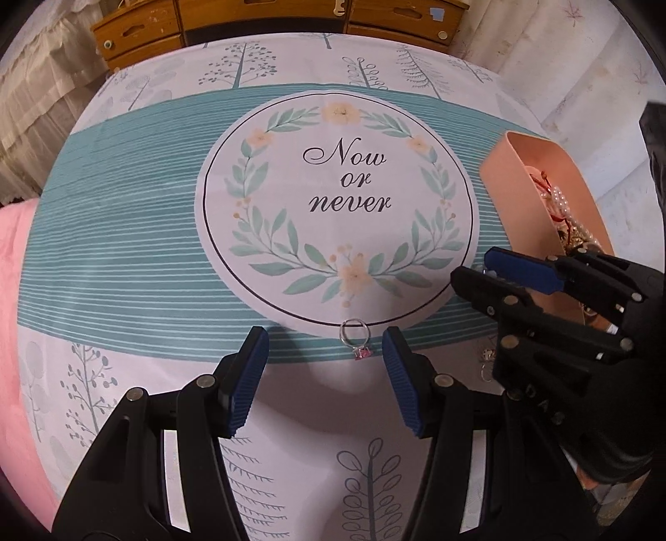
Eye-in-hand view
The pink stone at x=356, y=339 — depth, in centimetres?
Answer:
14.7 cm.
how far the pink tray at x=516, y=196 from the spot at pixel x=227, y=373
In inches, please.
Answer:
The distance is about 8.9 in.
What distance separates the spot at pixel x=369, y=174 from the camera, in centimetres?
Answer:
Close to 18.3 cm.
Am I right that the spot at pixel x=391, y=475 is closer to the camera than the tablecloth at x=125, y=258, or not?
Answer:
yes
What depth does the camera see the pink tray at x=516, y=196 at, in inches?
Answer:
Looks like 6.3 in.
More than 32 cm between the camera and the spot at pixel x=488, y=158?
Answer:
no
